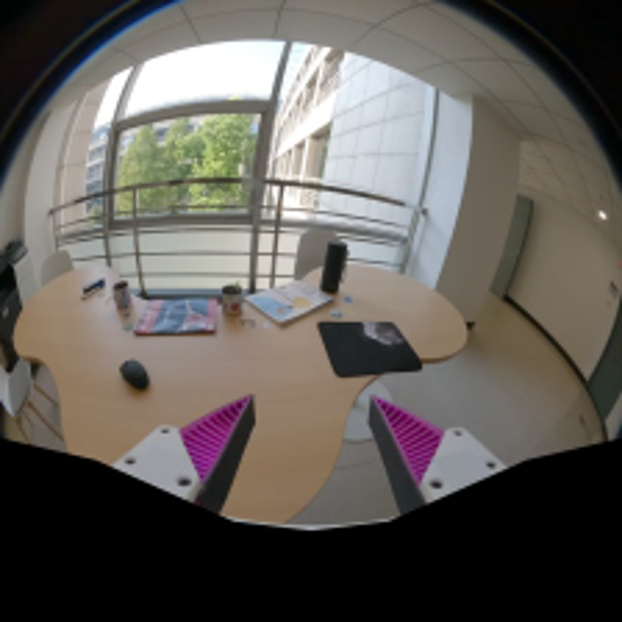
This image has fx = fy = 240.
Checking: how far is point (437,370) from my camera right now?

1.793 m.

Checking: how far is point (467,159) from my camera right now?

1.422 m.

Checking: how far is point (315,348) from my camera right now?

0.696 m.

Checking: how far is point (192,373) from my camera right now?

0.537 m.

